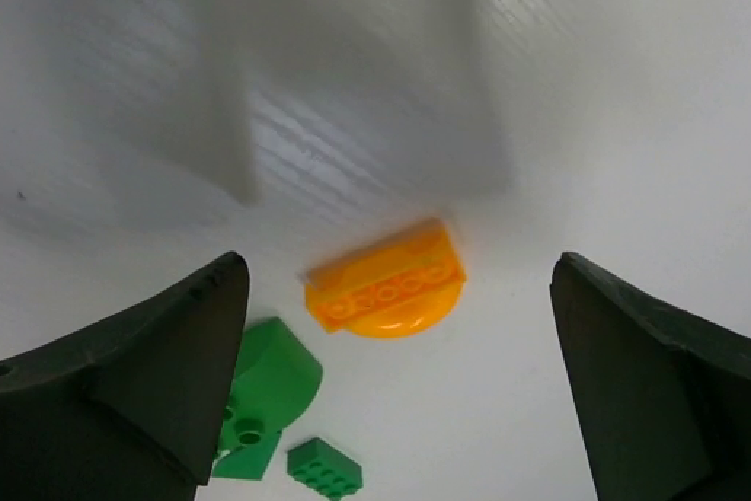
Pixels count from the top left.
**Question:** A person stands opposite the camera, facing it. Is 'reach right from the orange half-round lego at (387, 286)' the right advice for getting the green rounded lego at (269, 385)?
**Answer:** yes

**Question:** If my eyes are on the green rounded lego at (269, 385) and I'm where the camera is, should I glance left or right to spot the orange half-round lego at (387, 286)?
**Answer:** right

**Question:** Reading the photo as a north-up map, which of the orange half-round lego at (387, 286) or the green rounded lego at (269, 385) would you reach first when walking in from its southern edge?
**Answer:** the green rounded lego

